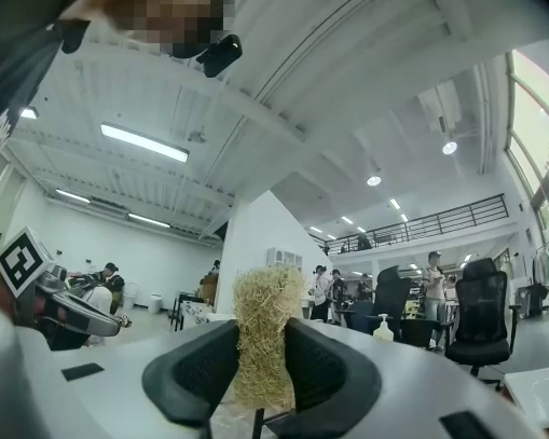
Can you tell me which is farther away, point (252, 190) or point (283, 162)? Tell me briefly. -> Probably point (252, 190).
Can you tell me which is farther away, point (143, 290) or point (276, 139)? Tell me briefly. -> Probably point (143, 290).
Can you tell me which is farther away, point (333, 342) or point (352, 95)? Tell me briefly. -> Probably point (352, 95).
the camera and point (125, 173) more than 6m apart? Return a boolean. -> false
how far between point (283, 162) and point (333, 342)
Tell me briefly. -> They're about 2.09m apart.
